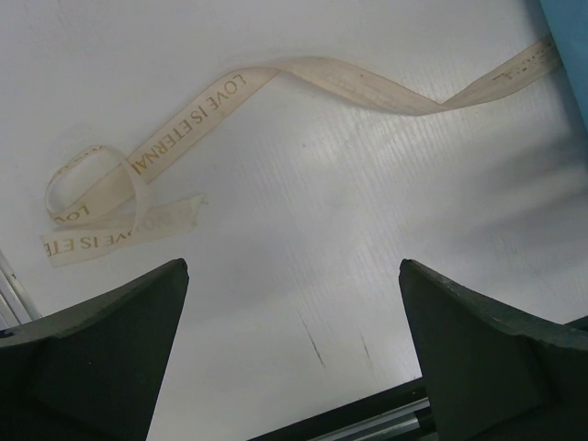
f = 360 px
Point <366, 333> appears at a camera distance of 0.311 metres.
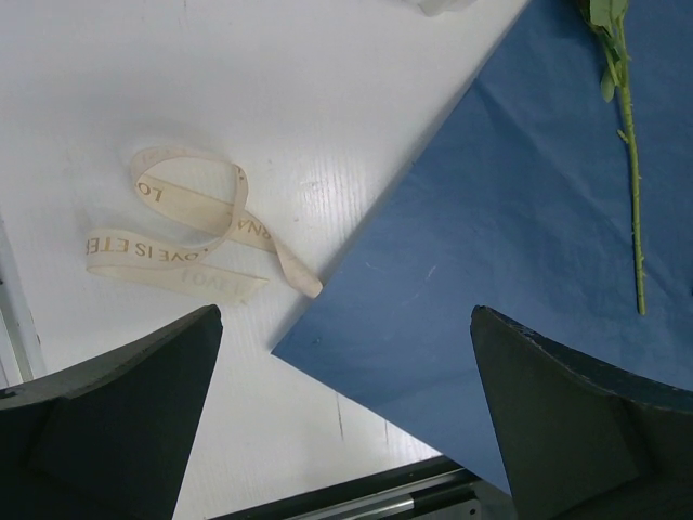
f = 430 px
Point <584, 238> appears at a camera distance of 0.383 metres.
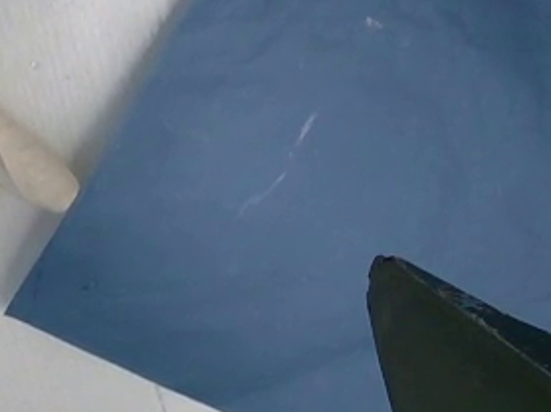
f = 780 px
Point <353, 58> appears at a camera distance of 0.325 metres.
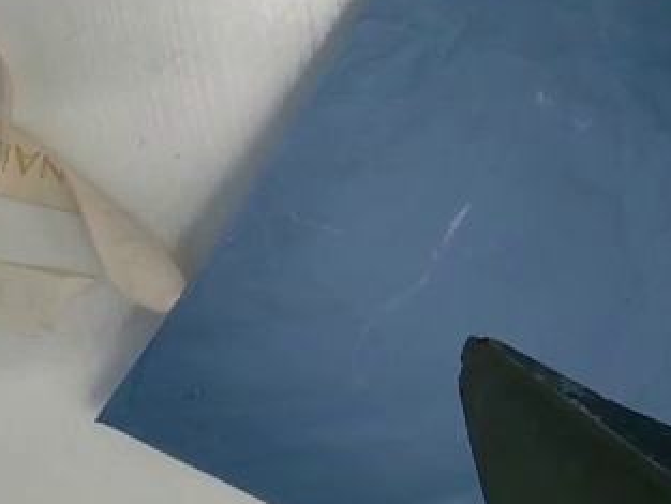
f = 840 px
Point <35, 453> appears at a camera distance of 0.304 metres.
